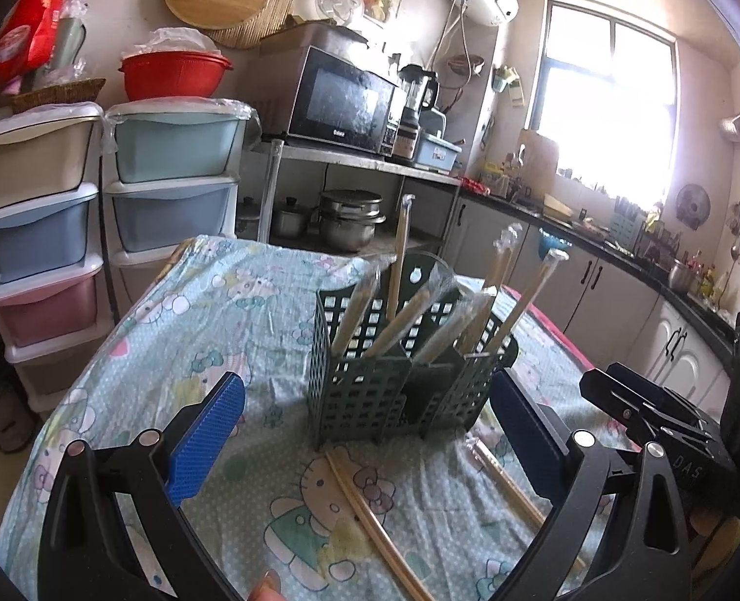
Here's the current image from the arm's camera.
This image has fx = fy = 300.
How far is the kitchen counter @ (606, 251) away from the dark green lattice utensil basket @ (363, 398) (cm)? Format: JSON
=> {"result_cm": 149.7}
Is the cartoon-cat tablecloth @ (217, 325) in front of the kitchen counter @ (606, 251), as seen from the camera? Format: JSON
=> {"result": true}
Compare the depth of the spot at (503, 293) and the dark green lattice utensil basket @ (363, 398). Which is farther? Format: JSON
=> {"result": "spot at (503, 293)"}
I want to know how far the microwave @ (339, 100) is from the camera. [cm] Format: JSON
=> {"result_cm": 70.4}
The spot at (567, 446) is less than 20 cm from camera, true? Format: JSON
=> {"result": true}
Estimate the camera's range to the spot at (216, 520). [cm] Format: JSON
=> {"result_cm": 14.9}
